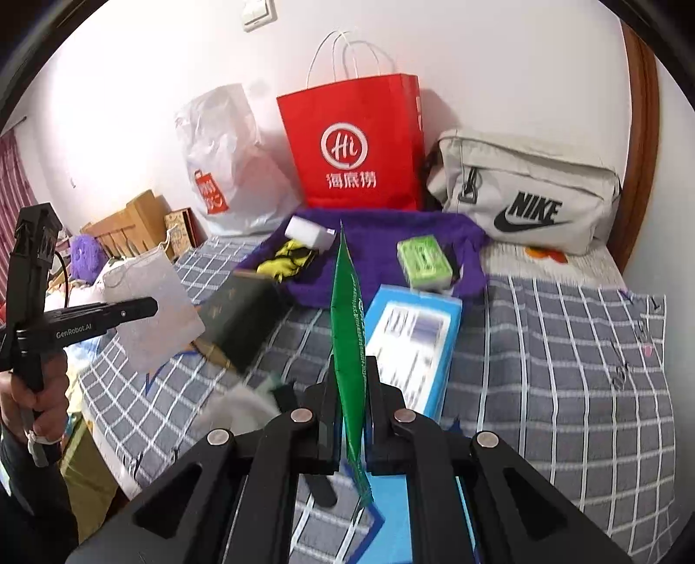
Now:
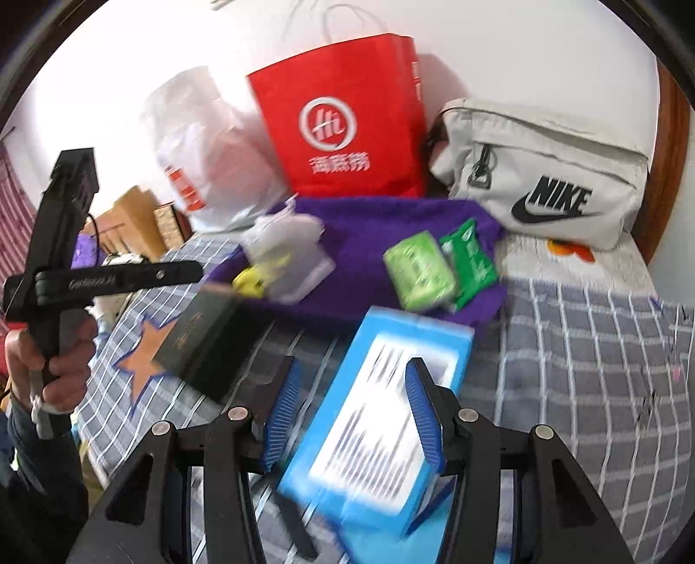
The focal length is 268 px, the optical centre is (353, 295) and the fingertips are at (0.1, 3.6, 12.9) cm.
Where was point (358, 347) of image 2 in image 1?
[374, 310]
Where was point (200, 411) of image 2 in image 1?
[223, 381]
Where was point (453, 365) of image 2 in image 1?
[447, 322]
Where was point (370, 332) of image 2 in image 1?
[383, 300]
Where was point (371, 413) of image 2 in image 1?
[387, 354]
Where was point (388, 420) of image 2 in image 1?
[401, 358]
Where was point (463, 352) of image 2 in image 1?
[455, 314]
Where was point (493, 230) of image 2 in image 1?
[478, 236]
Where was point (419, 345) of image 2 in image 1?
[421, 309]
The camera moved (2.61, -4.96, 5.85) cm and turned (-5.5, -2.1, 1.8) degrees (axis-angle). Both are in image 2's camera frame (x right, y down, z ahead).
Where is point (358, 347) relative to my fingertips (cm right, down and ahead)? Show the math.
Same point in image 1: (374, 310)
Lens distortion: small
With the camera's turn undone = (374, 310) rotated by (5.5, 2.1, -1.8) degrees = (384, 283)
Shift in y = 283 - 347 = -64 px
Pixels from centre = 283 - 295 = -12 px
Depth = (focal length * move down - pixels from centre * move ahead) / shift = (268 * (-4.96) - (-12) * 5.85) / (-64) = (-1329.28 - (-70.2)) / (-64) = -1259.08 / (-64) = 19.7 cm
Right of the camera = (x - centre x) * depth / focal length = (358 - 353) * 19.7 / 268 = 0.4 cm
Down from the camera = (y - centre y) * depth / focal length = (347 - 295) * 19.7 / 268 = 3.8 cm
Offset = (right, down, depth) - fingertips = (0.4, 3.8, 19.7) - (0.1, 3.6, 12.9) = (0.3, 0.2, 6.8) cm
Between the fingers? no
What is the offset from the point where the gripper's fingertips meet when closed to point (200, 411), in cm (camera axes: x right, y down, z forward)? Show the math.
Same point in image 1: (223, 381)
Lens distortion: too large to triangulate
Depth by eye: about 24.6 cm
Right of the camera: about -17.2 cm
Down from the camera: about 13.1 cm
Offset = (right, down, depth) - fingertips = (-17.2, 13.1, 24.6) - (0.1, 3.6, 12.9) = (-17.3, 9.5, 11.7) cm
Between the fingers? no
